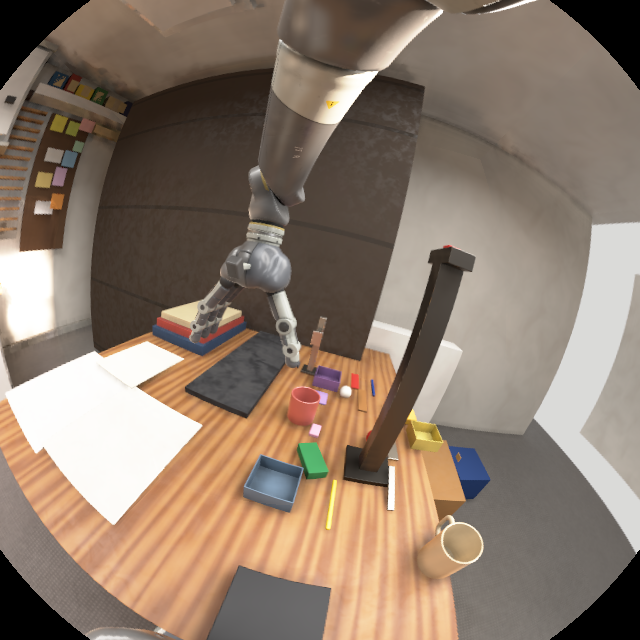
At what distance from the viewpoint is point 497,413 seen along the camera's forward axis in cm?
190.4

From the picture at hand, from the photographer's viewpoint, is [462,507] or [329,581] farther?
[462,507]

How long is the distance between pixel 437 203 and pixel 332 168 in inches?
41.90

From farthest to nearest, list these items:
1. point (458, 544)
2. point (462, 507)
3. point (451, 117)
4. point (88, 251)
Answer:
1. point (88, 251)
2. point (451, 117)
3. point (462, 507)
4. point (458, 544)

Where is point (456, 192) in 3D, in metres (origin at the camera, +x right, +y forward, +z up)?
(1.130, 1.541, 1.055)

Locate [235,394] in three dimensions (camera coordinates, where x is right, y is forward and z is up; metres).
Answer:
(-0.260, 0.674, -0.229)

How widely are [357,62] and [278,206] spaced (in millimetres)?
260

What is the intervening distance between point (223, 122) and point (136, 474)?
171.0cm

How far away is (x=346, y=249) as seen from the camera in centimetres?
111.8

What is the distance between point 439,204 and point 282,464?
1992 millimetres

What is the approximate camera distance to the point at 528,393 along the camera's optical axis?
180.2 centimetres

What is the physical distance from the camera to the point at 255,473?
0.433 meters

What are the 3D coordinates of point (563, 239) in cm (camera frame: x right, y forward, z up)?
(248.2, 139.5, 82.0)

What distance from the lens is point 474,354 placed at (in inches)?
71.61

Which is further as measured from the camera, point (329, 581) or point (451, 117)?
point (451, 117)

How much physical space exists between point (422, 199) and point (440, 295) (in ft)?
5.378

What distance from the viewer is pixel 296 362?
395mm

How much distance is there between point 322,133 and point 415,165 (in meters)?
1.912

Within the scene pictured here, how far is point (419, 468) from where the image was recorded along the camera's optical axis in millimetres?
546

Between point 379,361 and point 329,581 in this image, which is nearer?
point 329,581

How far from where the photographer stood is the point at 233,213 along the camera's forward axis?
1152 mm

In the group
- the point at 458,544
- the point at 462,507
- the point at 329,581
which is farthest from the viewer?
the point at 462,507

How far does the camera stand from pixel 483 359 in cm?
181.4
